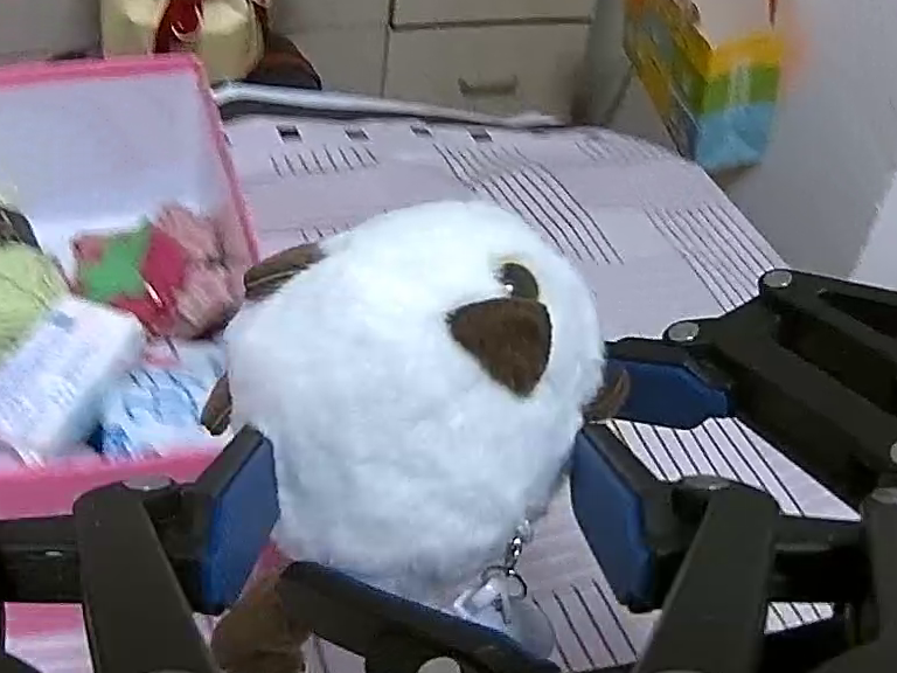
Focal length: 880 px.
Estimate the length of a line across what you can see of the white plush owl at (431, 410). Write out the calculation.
True span: about 6.2 cm
Edges: (228, 367), (575, 441)
Span in pixels = sqrt((575 - 228)^2 + (441 - 367)^2) = 355 px
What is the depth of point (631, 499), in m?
0.115
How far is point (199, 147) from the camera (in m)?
0.507
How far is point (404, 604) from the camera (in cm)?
13.1
